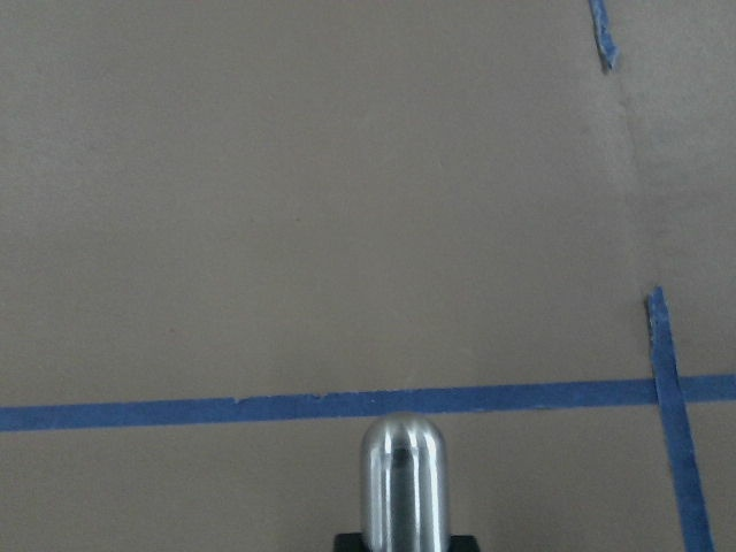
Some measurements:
Between point 384,39 and point 304,524, which is at greater depth? Answer: Point 384,39.
Distance from camera: which is greater, point 311,529 or point 138,268? Answer: Point 138,268.
Is the separation between point 713,219 and the camera under 500 mm? Answer: Yes.
Please report the distance between the lens and point 146,346. Answer in mm. Answer: 228 mm.
distance from point 713,219 to point 146,346? Answer in mm. Answer: 245 mm.
Checking: how far is point 554,252 from my camera right now? Answer in mm. Answer: 225 mm.
Not the pixel distance, the real one: how far is point 304,524 from point 138,268? Answer in mm. Answer: 131 mm.
